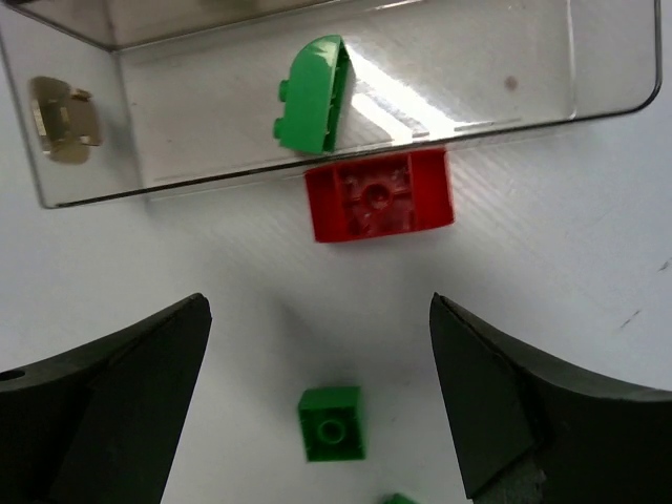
1. How far does the camera sit from the surface at (x=501, y=135)?
19.3 centimeters
2. In this picture, how far from the camera is the surface at (x=172, y=380)?
11.6 centimeters
3. Which sits further from the lens, the surface at (x=603, y=210) or the surface at (x=28, y=274)?
the surface at (x=28, y=274)
